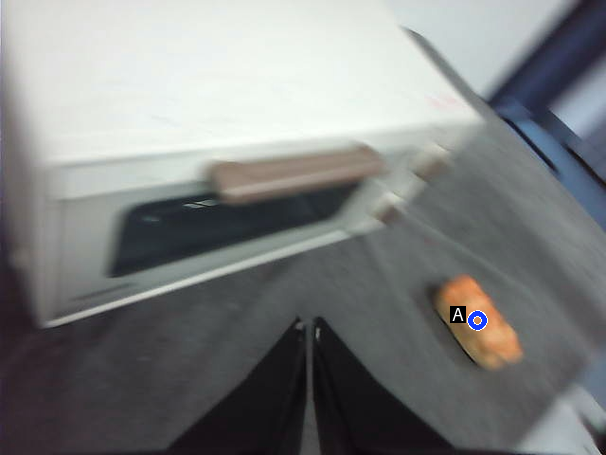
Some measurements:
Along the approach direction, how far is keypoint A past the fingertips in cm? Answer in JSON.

{"value_cm": 31}

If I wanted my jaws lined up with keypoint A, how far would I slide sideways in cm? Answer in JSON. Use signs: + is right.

{"right_cm": 19}

